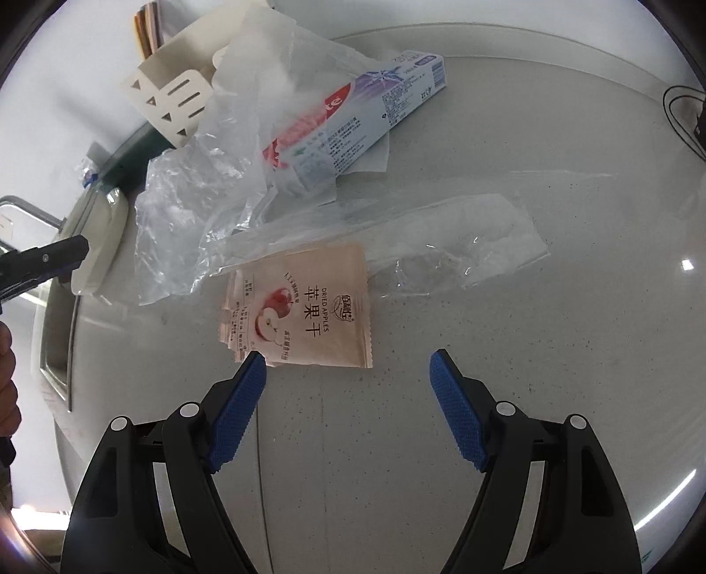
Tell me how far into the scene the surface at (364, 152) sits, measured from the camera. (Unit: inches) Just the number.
8.3
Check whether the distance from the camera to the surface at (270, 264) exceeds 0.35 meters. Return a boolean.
False
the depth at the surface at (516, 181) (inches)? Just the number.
6.7
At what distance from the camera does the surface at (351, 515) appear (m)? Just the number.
0.131
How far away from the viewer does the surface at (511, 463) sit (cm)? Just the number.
5.1
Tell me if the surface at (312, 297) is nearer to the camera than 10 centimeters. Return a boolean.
False
